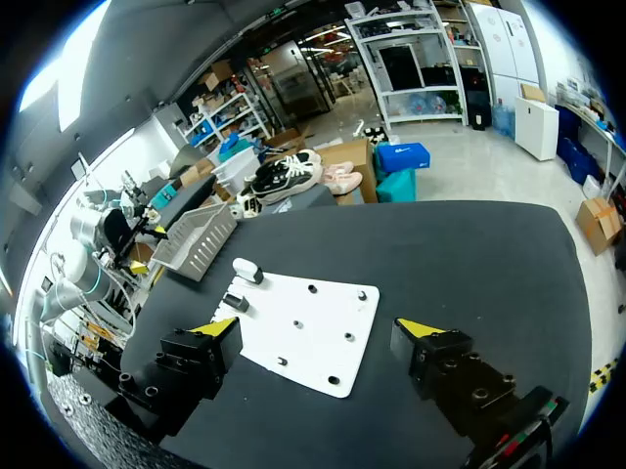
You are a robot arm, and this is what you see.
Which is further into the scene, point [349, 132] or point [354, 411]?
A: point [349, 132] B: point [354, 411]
A
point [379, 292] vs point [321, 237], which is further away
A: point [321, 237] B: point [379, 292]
A
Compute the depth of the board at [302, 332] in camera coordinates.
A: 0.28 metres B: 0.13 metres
A
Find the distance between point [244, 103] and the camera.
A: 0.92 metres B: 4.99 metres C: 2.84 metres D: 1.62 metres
C
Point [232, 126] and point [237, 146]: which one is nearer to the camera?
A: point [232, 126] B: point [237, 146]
B
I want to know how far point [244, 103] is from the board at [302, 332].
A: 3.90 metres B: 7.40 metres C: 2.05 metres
A
